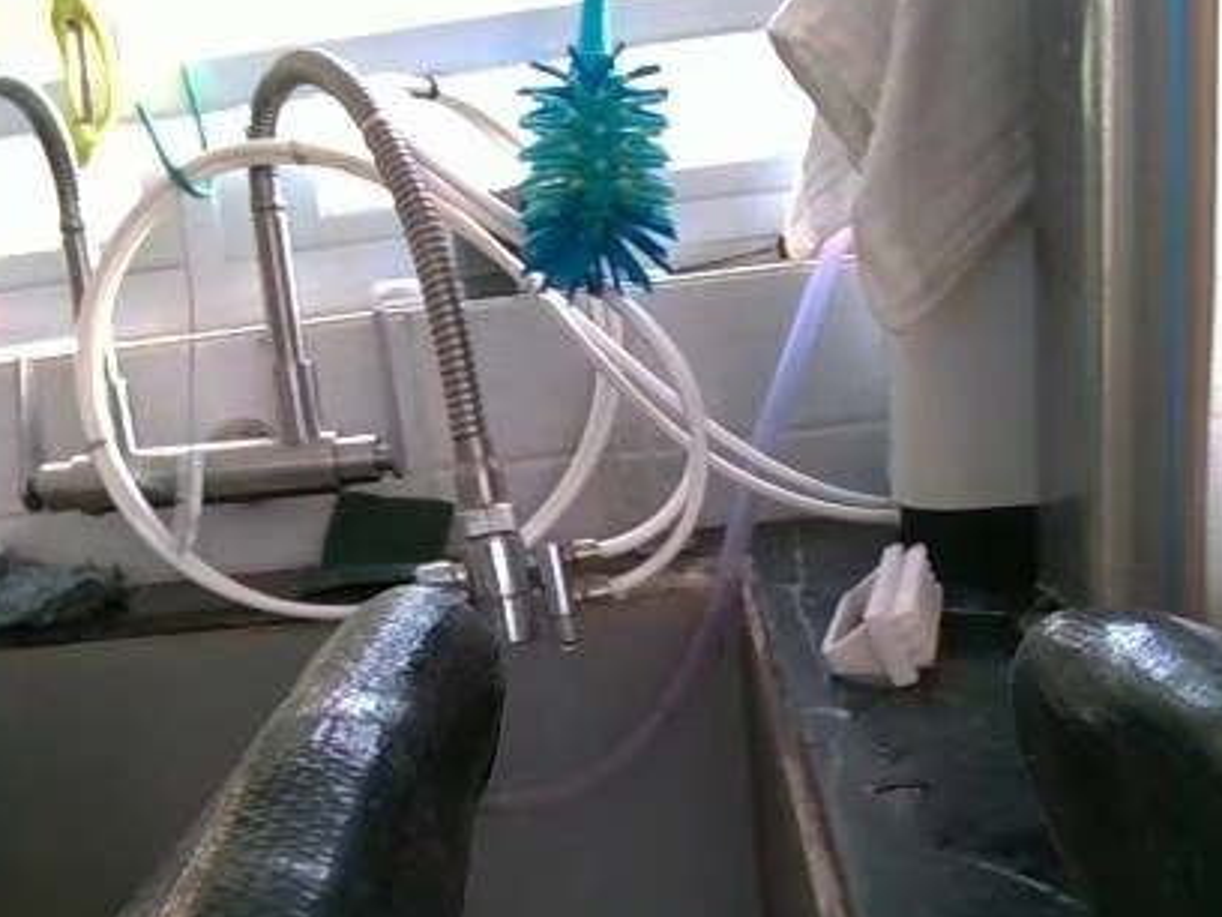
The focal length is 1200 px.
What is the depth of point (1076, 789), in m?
0.089
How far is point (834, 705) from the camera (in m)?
0.354
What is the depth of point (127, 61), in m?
0.559
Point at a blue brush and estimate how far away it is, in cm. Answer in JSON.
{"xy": [600, 223], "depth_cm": 41.2}
